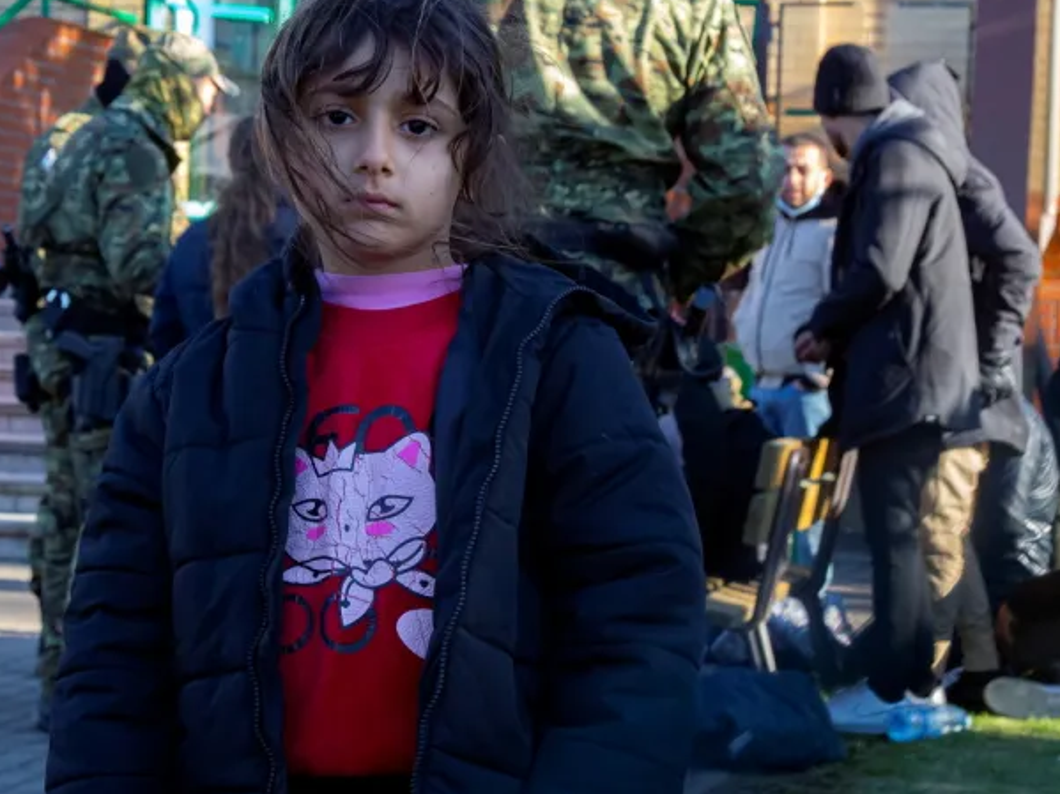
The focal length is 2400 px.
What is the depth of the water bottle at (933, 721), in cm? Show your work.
Edges: (888, 723), (971, 723)
Real size ≈ 25.2 cm
Apparent size = 971 − 888 = 83 px
Distance = focal length × real size / apparent size = 2400 × 25.2 / 83 = 728.7 cm
